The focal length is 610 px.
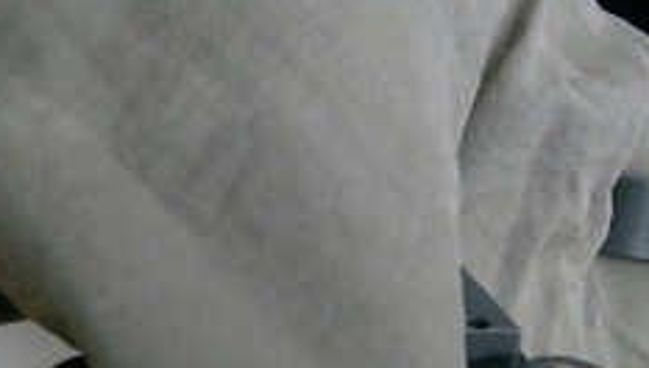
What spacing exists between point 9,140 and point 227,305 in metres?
0.03

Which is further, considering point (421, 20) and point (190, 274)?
point (421, 20)

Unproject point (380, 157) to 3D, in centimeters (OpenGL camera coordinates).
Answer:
(0.6, 0.3, -6.7)

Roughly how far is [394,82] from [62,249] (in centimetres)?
4.1

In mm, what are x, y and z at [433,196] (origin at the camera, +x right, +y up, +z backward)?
(12, -2, -70)

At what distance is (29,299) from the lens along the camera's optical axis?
57 millimetres

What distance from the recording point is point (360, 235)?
2.51 inches

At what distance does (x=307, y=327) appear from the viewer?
0.06 metres

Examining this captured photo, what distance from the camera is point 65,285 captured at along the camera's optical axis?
5.5 cm

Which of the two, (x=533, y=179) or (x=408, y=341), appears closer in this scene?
(x=408, y=341)

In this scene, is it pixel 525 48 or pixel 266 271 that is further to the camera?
pixel 525 48

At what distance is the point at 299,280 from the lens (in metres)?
0.06

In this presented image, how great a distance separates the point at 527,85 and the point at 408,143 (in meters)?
0.07

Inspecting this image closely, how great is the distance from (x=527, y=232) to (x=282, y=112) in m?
0.09

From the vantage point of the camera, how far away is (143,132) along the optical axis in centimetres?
6.1

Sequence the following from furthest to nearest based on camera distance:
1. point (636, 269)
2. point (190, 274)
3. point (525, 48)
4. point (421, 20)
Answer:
point (636, 269) → point (525, 48) → point (421, 20) → point (190, 274)

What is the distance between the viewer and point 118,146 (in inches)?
2.37

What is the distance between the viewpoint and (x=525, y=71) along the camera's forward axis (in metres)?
0.13

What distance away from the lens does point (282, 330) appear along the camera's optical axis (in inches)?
2.38

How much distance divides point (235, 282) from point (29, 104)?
0.03m

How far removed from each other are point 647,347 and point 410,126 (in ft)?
0.56

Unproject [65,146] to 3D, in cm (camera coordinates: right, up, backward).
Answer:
(-2.6, 0.4, -5.8)

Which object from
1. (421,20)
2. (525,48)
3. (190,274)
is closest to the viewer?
(190,274)
